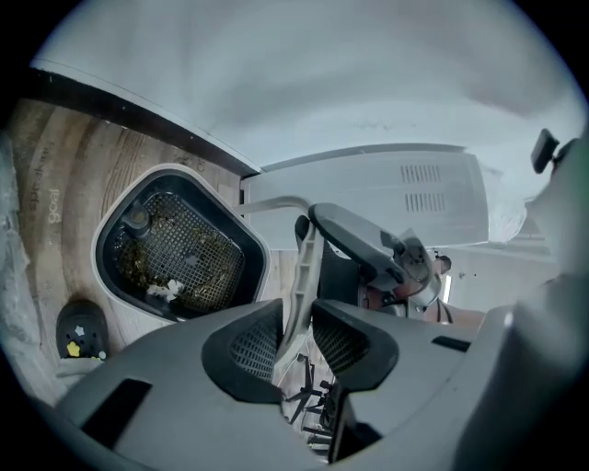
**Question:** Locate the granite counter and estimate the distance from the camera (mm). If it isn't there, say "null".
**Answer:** null

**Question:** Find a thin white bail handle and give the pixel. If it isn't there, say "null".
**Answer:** [304, 261]

